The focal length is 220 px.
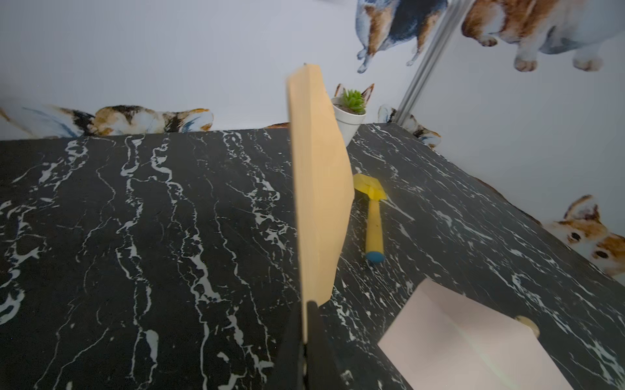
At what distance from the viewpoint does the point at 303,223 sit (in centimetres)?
8.3

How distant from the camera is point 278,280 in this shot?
262 millimetres

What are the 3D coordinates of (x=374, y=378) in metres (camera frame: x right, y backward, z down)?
(0.068, -0.216, 0.175)

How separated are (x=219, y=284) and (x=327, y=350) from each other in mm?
209

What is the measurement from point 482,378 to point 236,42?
0.574 m

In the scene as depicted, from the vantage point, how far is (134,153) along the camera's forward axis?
346 millimetres

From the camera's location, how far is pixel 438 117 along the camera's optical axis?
0.687 m

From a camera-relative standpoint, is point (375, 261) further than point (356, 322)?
Yes

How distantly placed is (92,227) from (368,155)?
1.653 ft

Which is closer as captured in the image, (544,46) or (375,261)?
(375,261)

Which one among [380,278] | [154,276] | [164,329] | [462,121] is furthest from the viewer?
[462,121]

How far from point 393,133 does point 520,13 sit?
35.6 centimetres

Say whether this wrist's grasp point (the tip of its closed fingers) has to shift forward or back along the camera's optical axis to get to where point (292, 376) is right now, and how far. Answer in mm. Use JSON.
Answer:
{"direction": "back", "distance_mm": 36}

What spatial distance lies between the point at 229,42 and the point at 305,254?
43.4 centimetres

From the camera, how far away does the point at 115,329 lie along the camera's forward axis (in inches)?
7.63

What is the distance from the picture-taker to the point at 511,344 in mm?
277

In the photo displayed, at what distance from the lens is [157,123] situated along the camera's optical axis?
0.413m

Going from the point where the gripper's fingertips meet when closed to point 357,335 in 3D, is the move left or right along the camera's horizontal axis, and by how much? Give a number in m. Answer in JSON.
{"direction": "right", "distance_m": 0.057}

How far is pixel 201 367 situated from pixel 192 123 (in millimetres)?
398

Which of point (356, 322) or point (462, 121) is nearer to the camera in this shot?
point (356, 322)

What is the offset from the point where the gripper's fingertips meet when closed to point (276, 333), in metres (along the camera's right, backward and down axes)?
(-0.030, -0.128, 0.087)

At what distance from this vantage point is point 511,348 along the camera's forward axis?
10.76 inches

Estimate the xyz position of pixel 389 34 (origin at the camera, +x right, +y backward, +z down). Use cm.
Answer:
(21.2, -55.5, -37.0)

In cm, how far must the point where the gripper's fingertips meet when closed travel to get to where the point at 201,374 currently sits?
16.2

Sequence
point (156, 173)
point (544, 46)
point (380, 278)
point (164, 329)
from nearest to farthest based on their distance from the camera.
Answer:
point (164, 329) < point (380, 278) < point (156, 173) < point (544, 46)

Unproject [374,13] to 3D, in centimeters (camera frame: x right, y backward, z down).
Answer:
(15.7, -49.9, -37.9)

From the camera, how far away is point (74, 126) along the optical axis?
353mm
